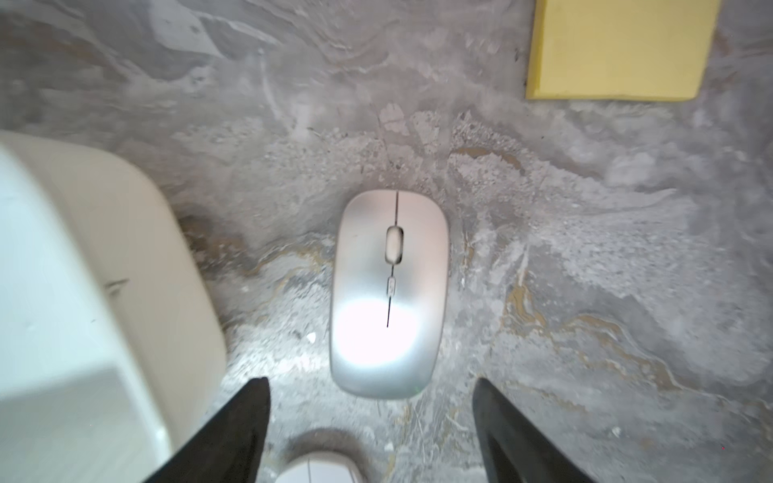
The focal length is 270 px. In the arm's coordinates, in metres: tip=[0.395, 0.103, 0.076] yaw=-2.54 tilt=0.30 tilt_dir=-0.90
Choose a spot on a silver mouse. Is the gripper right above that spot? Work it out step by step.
Silver mouse: at (391, 292)
Spot straight below the gripper: (374, 328)
Offset right in the picture ≈ 0.008 m
Offset up in the picture ≈ 0.019 m
Picture right, in the arm's axes = (cos(yaw), sin(yaw)) = (cos(-2.54), sin(-2.54)) = (-0.824, -0.566)
Picture up, in the arm's axes = (-sin(yaw), cos(yaw)) = (0.566, -0.824)
Move = offset right × picture right + offset up × picture up = 0.008 × (-0.824, -0.566) + 0.019 × (0.566, -0.824) = (0.004, -0.020) m
Goal = tip + move = (0.395, 0.103) + (0.004, -0.020) = (0.399, 0.083) m
Distance to move = √(0.004² + (-0.020)²) = 0.02040 m
Lined up (within 0.02 m)? 0.02040 ≥ 0.02, so no
